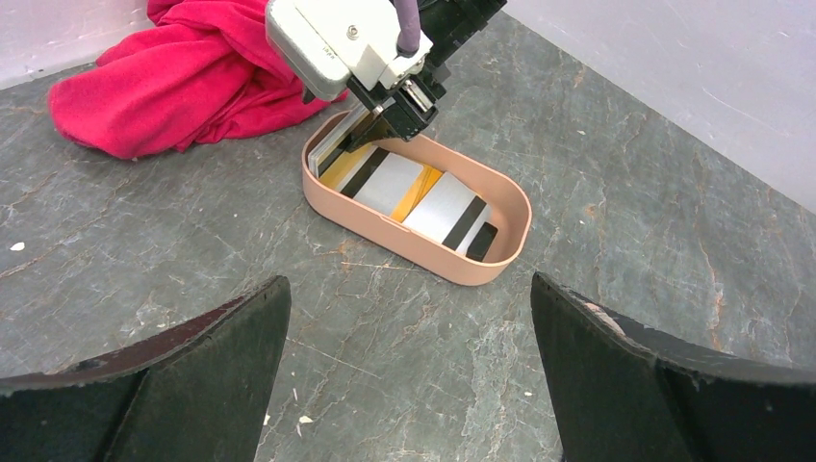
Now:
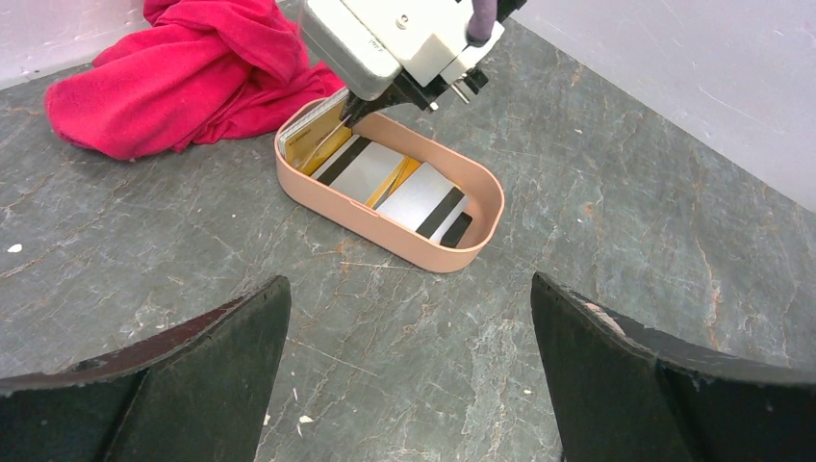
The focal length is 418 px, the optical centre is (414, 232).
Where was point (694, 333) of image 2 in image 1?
[696, 336]
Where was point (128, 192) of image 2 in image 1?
[130, 192]
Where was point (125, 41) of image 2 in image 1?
[129, 41]
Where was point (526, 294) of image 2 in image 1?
[527, 295]
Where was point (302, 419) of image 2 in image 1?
[302, 419]
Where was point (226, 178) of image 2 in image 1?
[228, 178]
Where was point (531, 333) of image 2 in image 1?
[532, 335]
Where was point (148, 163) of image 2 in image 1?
[150, 162]
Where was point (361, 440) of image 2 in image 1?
[360, 441]
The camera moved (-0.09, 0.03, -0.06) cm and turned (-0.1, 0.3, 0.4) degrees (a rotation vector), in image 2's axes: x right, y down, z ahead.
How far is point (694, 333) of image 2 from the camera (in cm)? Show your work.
Same point in image 1: (696, 336)
Lens distortion: small
With the camera's turn undone = (696, 336) rotated by (0.1, -0.3, -0.4) degrees = (693, 333)
Disparity in x = 693 - 694 = -1 px, too small to triangulate
Depth by eye ≈ 37.4 cm
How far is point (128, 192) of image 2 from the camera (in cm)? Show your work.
Same point in image 1: (130, 192)
Lens distortion: small
With the camera's turn undone = (130, 192) rotated by (0.1, -0.3, -0.4) degrees = (126, 193)
Disparity in x = 126 - 128 = -2 px, too small to triangulate
Depth by eye ≈ 31.8 cm
